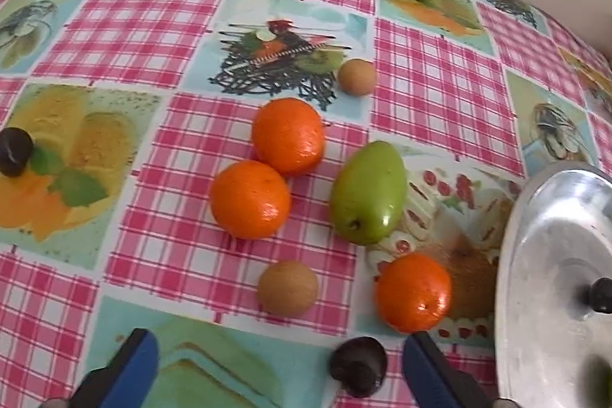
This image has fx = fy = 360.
estimated depth of the bench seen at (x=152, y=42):
0.224 m.
the brown kiwi depth:
0.153 m.
the orange mandarin z-depth:
0.149 m.
the brown kiwi width estimate:
0.028 m.
camera range to the dark purple plum:
0.146 m.
